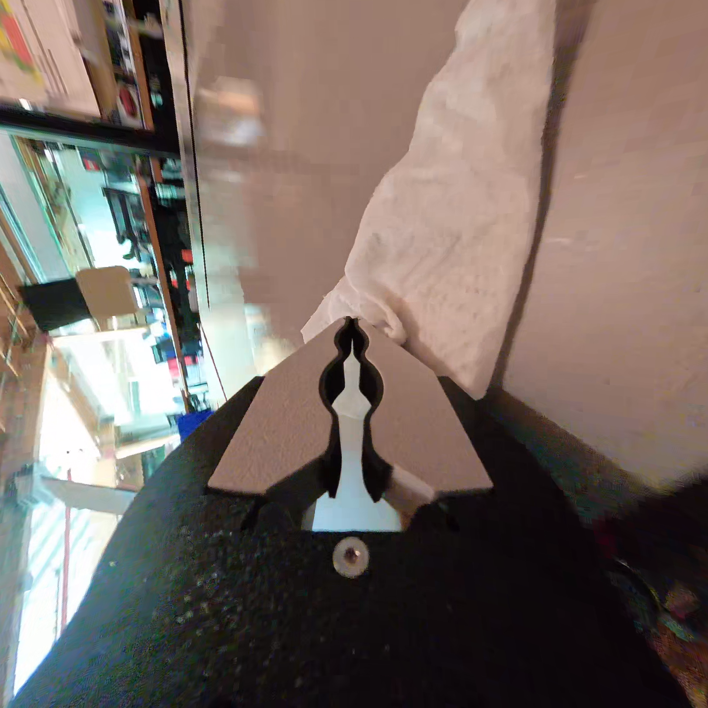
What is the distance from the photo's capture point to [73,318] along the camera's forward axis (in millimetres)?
1660

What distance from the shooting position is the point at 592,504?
0.077 meters

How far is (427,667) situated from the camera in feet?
0.129

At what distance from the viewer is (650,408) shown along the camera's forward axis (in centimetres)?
6.4

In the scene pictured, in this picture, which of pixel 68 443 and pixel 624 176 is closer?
pixel 624 176

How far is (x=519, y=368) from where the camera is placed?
0.285ft

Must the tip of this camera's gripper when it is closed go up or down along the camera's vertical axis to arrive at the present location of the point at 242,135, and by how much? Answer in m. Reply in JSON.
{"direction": "up", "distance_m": 0.173}

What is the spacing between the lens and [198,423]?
2.530 ft

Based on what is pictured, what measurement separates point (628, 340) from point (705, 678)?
2.78 inches

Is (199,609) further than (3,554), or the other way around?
(3,554)

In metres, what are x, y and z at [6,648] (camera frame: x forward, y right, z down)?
(3.202, -3.747, 3.174)

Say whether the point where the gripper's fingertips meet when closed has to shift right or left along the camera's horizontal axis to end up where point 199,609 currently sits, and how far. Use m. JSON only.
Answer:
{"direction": "left", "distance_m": 0.023}

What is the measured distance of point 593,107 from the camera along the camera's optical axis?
0.063 m

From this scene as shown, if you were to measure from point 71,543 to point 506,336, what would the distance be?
6.974m

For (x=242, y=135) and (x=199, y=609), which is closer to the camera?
(x=199, y=609)

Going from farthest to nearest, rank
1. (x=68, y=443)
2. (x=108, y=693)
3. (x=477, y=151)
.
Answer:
(x=68, y=443) → (x=477, y=151) → (x=108, y=693)

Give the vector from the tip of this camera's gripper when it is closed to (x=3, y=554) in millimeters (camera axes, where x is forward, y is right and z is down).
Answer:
(3568, -4394, 2524)

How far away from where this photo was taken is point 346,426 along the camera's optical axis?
187mm

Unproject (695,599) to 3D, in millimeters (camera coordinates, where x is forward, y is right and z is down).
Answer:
(62, 72, 51)

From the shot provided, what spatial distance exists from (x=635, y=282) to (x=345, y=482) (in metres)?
0.188

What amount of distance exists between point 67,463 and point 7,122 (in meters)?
6.366

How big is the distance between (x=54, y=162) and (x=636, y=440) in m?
6.092

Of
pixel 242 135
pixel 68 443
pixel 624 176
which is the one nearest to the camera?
pixel 624 176

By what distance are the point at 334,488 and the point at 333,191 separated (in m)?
0.196

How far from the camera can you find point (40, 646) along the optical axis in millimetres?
3638

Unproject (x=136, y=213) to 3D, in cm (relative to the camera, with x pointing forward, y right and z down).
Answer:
(173.2, -127.0, -82.1)

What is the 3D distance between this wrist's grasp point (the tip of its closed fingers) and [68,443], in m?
6.966
